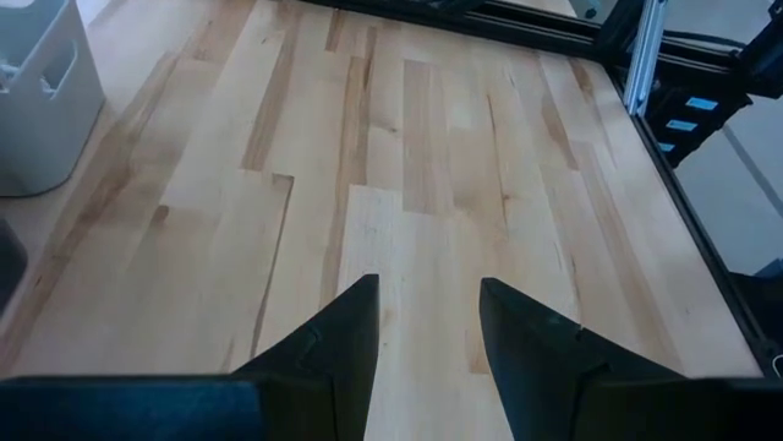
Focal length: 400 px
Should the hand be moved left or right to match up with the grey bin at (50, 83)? left
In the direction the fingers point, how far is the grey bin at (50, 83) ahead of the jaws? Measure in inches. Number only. 6
